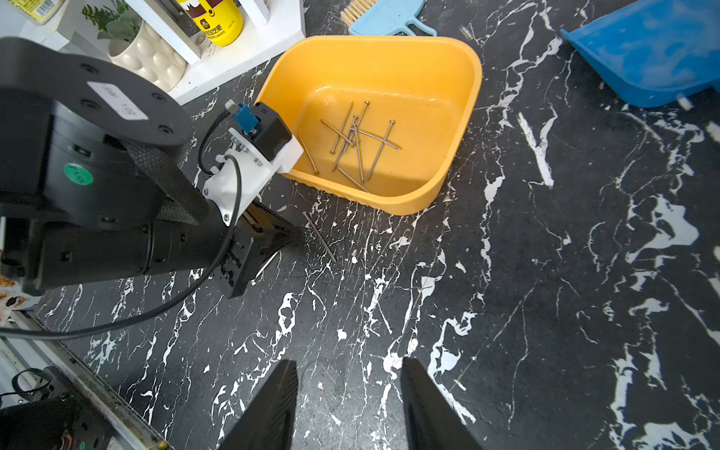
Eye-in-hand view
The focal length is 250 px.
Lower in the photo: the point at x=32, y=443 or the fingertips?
the point at x=32, y=443

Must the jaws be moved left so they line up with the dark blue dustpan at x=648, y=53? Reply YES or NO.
NO

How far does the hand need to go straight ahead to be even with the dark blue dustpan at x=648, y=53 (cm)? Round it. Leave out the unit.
21

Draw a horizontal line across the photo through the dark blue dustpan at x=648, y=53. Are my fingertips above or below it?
below

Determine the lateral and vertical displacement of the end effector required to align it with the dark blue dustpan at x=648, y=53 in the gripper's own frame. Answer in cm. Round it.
27 to the right, 12 up

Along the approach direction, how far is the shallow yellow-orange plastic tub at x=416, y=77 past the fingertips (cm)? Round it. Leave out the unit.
26

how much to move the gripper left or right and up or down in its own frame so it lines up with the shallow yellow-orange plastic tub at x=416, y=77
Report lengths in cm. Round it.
7 to the right, 10 up

